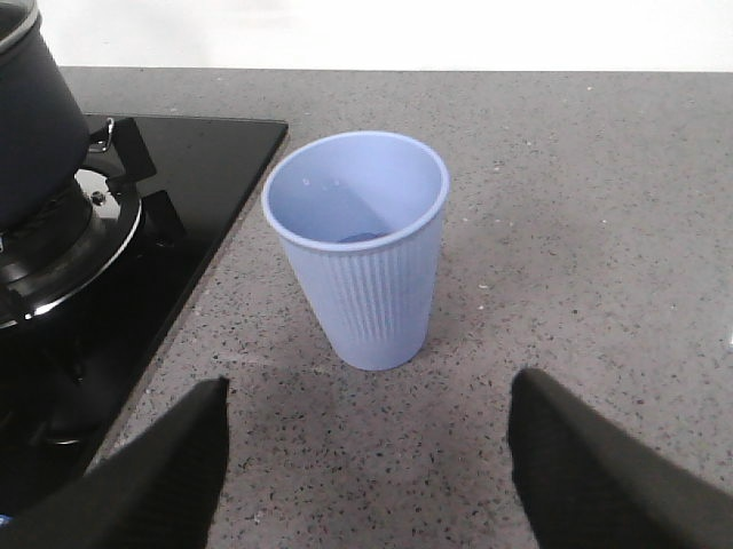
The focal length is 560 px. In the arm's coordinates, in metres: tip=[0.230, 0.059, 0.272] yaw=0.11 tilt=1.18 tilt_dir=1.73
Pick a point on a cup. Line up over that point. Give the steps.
Cup: at (359, 246)
Where the gripper would land: below the picture
Offset right in the picture ≈ -0.009 m
Offset up in the picture ≈ 0.100 m
Picture right, in the arm's axes = (cos(yaw), sin(yaw)) = (cos(0.11), sin(0.11)) = (0.994, 0.110)
Picture up, in the arm's axes = (-sin(yaw), cos(yaw)) = (-0.110, 0.994)
Move = offset right * picture right + offset up * picture up = -0.009 * (0.994, 0.110) + 0.100 * (-0.110, 0.994) = (-0.020, 0.098) m
New position = tip + move = (0.230, 0.059) + (-0.020, 0.098) = (0.210, 0.157) m
Distance to move = sqrt((-0.020)^2 + 0.098^2) = 0.100 m
Lined up to begin with (within 0.02 m)? 0.100 >= 0.02, so no
